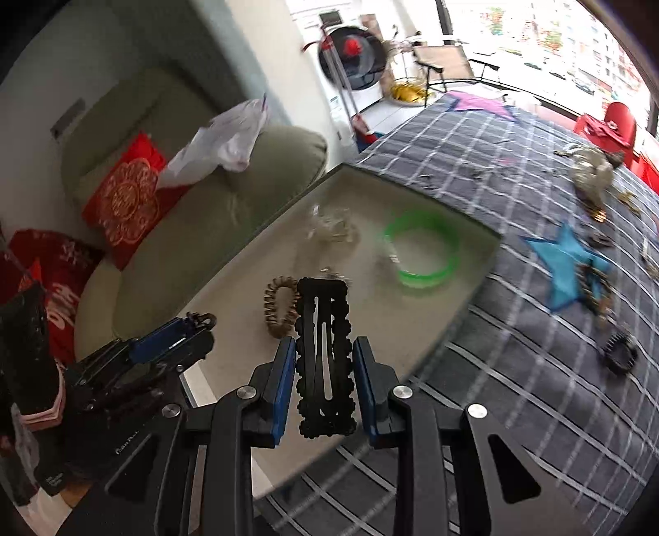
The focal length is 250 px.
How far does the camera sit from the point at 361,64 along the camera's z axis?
3.945 feet

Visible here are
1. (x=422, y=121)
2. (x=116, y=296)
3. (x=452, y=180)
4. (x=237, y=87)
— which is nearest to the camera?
(x=452, y=180)

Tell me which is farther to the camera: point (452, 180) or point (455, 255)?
point (452, 180)

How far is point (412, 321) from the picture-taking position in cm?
19.9

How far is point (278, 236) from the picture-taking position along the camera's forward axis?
28.2cm

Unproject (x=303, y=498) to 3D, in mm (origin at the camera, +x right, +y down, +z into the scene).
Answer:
(-15, 174, 148)

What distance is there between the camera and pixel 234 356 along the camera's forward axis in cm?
23.2

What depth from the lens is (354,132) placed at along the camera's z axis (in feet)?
3.834

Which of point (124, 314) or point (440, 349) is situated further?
point (124, 314)

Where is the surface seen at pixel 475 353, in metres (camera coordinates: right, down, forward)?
(0.121, 0.057, 0.170)

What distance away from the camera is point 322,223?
0.249m

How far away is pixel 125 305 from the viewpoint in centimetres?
54.4

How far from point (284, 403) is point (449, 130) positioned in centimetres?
43.9

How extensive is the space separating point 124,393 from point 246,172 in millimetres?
528

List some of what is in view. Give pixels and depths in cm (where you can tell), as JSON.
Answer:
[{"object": "green bangle", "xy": [424, 251]}, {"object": "shallow beige tray", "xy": [412, 325], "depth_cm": 19.7}, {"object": "brown bead bracelet", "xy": [280, 305]}, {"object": "flat black scalloped hair clip", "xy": [323, 358], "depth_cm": 11.8}, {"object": "checked cloth", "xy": [514, 391], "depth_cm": 14.2}]

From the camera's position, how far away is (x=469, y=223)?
0.648ft

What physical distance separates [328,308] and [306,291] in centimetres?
1.4

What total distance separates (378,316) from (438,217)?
11.3 centimetres
